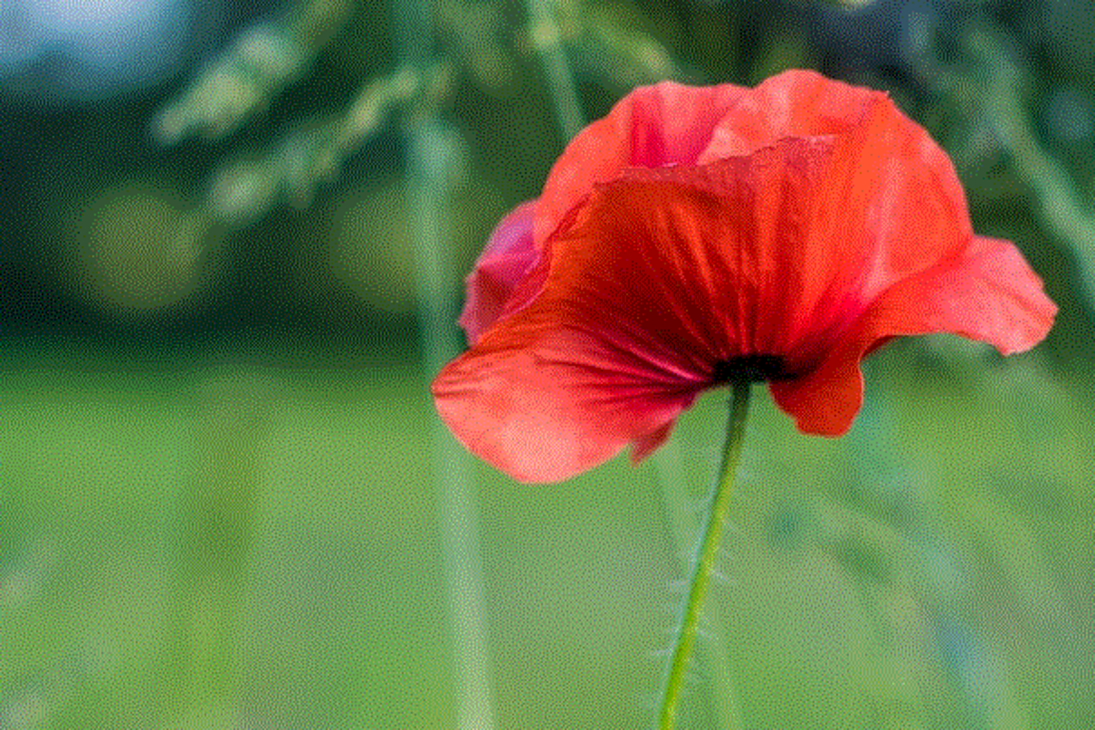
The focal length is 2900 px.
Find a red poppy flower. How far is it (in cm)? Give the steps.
Location: (717, 272)
Edge pixels: (440, 374), (963, 198)
Size in the image = √((963 − 440)² + (374 − 198)²) = 552 px
Physical size ≈ 6.2 cm
Depth = focal length × physical size / size in the image = 2900 × 6.2 / 552 = 32.6 cm
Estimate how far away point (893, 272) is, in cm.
32.6
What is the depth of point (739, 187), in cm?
30.9
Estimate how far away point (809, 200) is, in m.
0.312
